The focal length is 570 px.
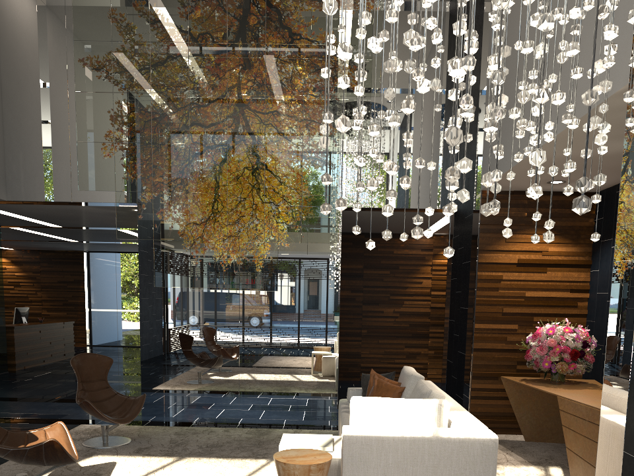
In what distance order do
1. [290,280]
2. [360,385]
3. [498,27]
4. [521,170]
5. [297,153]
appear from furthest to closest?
[360,385]
[290,280]
[297,153]
[521,170]
[498,27]

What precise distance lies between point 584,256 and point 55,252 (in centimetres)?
1491

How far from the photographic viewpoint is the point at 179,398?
7853 mm

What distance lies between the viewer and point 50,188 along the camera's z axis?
26.9 feet

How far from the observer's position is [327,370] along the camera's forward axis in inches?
309

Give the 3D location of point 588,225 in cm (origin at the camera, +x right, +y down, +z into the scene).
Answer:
(305, -14, 660)

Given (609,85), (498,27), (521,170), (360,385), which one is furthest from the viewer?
(360,385)

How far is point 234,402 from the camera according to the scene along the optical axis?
7.83 meters

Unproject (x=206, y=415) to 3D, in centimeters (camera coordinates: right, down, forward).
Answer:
(-146, 229, 719)

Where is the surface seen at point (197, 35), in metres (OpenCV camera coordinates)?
(-1.40, -2.29, 7.39)

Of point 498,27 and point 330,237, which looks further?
point 330,237

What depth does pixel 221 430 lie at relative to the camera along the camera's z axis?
6308 millimetres

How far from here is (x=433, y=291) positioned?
10.8 m

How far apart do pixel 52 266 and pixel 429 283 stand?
1160 cm

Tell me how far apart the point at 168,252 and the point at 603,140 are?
5.71m

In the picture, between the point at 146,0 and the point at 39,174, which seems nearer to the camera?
the point at 146,0

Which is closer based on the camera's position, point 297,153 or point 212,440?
point 212,440

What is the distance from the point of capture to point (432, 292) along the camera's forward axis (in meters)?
10.8

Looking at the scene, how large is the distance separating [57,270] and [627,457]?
55.2ft

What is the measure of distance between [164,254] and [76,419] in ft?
7.63

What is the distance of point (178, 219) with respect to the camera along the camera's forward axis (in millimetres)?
7182

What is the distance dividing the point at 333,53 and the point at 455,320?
19.2 ft

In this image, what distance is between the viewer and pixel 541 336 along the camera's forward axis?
18.8ft
